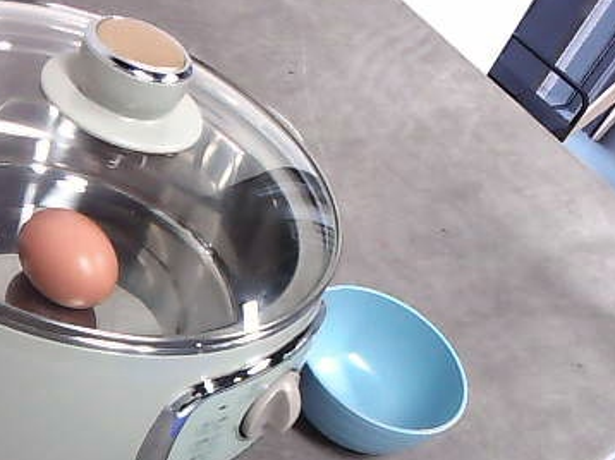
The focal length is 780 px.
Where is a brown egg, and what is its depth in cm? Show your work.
Location: (67, 258)
Edges: (29, 219), (108, 298)
Size in the image = √((108 - 29)² + (298 - 219)²) = 112 px
Physical size ≈ 5.3 cm
Distance from the camera = focal length · physical size / size in the image = 780 · 5.3 / 112 = 36.9 cm
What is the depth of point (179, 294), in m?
0.446
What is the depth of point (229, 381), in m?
0.322
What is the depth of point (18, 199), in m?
0.426
